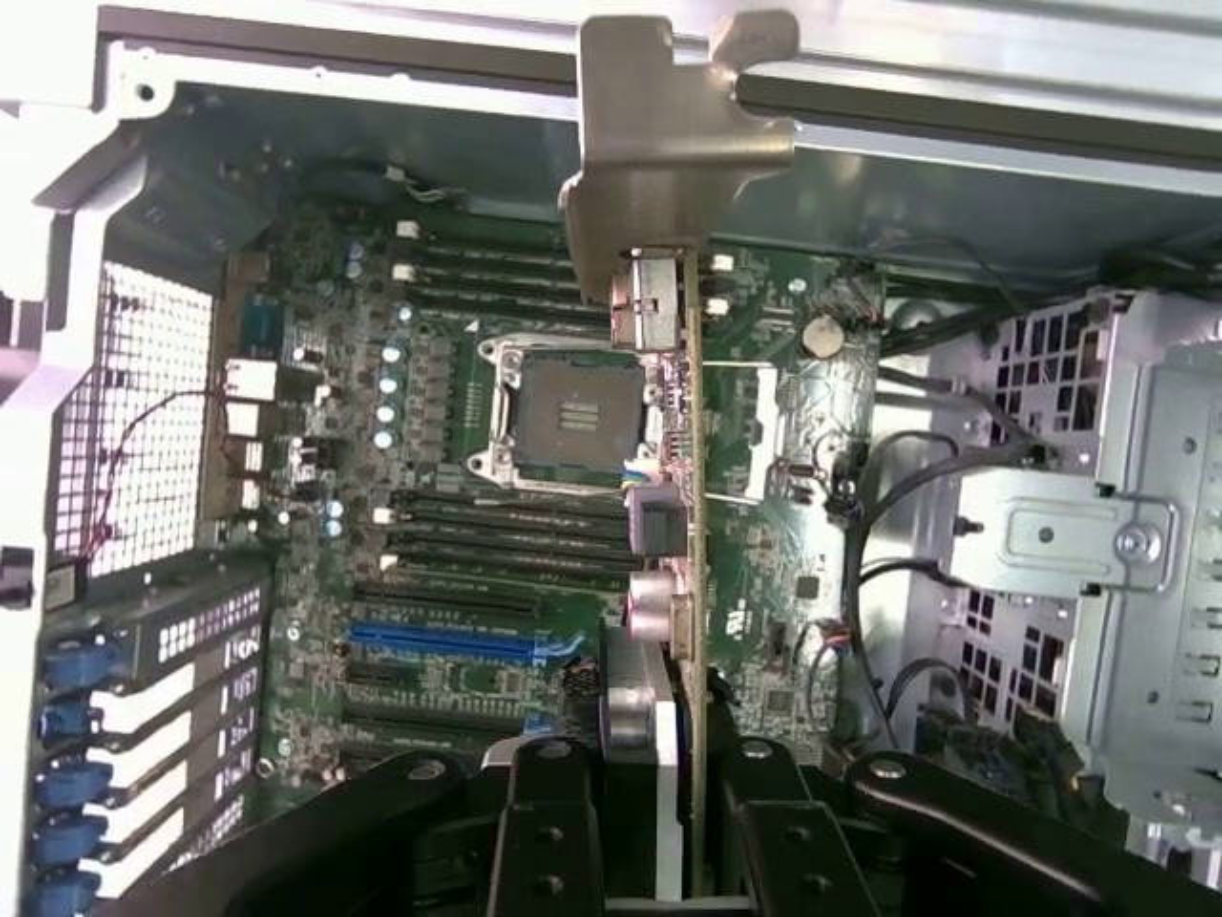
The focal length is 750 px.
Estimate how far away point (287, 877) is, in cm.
8.0
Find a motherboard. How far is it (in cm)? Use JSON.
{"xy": [451, 440], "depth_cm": 36.5}
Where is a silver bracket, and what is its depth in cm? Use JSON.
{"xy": [1041, 535], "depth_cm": 28.9}
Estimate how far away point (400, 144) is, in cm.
27.0
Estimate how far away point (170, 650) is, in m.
0.283
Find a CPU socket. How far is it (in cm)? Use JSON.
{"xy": [575, 411], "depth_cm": 36.3}
